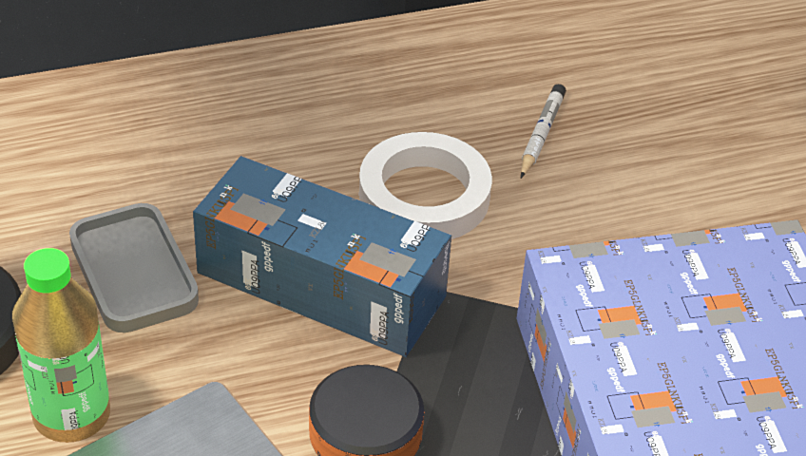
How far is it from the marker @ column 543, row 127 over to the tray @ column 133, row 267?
Straight-line distance, the marker @ column 543, row 127 to the tray @ column 133, row 267: 39 cm.

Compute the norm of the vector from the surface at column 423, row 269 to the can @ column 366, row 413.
Going straight from the surface at column 423, row 269 to the can @ column 366, row 413 covers 13 cm.

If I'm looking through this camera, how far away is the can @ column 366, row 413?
Measured from the camera, the can @ column 366, row 413 is 115 cm away.

